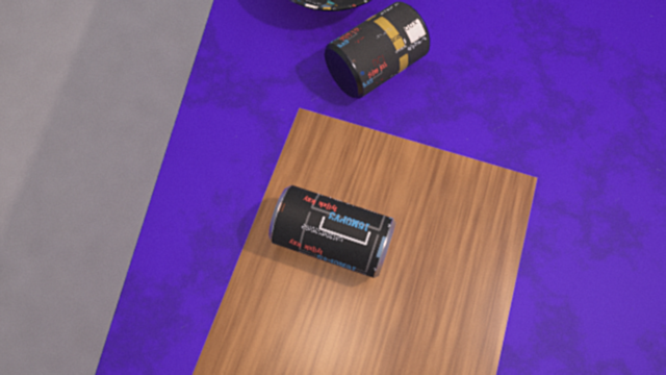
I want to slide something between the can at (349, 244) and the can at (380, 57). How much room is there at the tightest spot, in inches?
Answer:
5.3 inches
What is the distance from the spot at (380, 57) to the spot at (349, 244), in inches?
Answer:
8.8 inches
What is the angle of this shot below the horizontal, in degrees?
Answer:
68°
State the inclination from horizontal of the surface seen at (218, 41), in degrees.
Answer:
0°
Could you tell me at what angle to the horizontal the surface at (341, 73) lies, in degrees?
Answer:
90°
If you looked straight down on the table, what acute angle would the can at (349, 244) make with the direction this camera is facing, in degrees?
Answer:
72°
